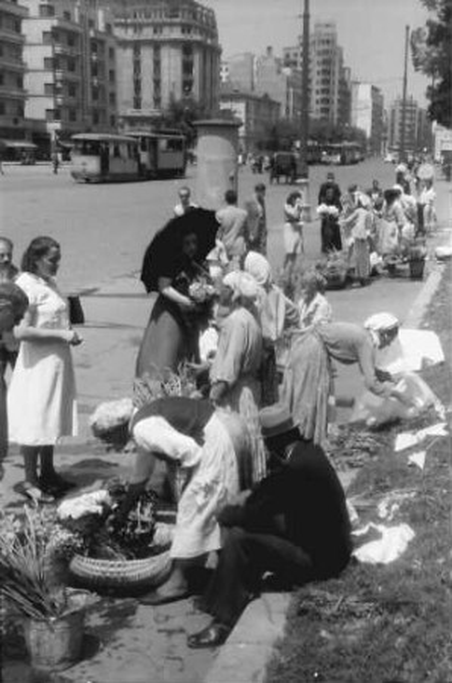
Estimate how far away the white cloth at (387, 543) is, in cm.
495.7
